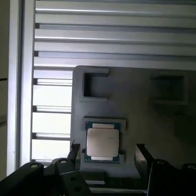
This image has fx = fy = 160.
Question: Who is nearer to the camera, the surface at (26,58) or the surface at (3,134)?
Answer: surface at (26,58)

Question: 0.18 meters: is the surface at (46,169) farther than that from the camera? Answer yes or no.
Answer: No

Question: What's the camera depth reading for the single cpu seen at (103,141) in metres? Roughly is fine. Just the number.
Answer: 0.21

